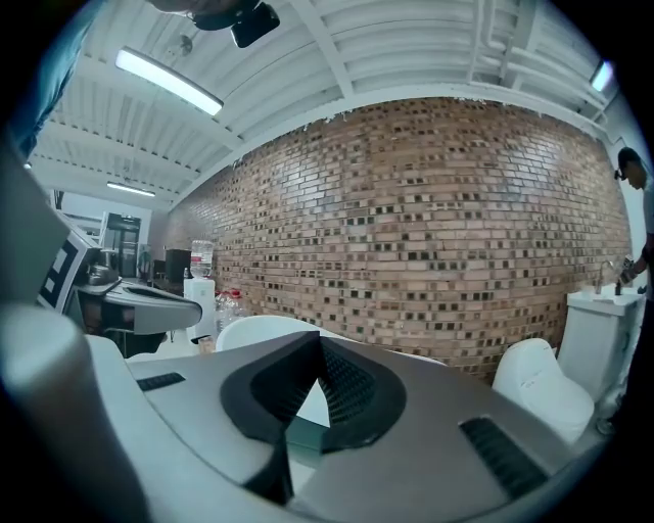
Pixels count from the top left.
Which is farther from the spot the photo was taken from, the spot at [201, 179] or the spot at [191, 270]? spot at [201, 179]
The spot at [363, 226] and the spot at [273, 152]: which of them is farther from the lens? spot at [273, 152]
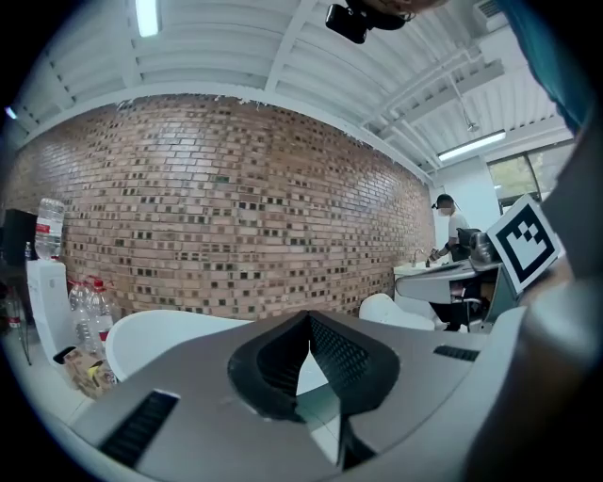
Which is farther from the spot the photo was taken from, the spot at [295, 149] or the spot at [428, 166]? spot at [428, 166]
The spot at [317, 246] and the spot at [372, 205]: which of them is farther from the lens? spot at [372, 205]
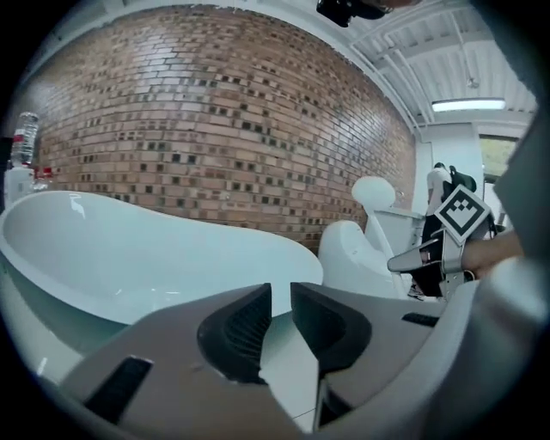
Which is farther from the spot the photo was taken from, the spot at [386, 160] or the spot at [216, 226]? spot at [386, 160]
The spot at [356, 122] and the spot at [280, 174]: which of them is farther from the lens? spot at [356, 122]
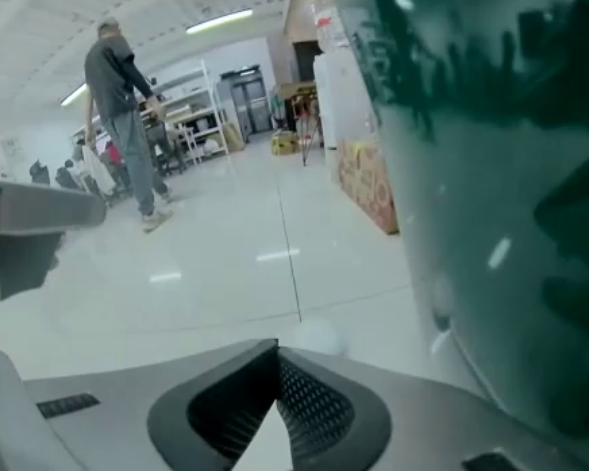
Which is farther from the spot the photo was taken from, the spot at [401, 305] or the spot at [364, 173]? spot at [364, 173]
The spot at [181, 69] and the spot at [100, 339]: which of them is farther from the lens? spot at [181, 69]
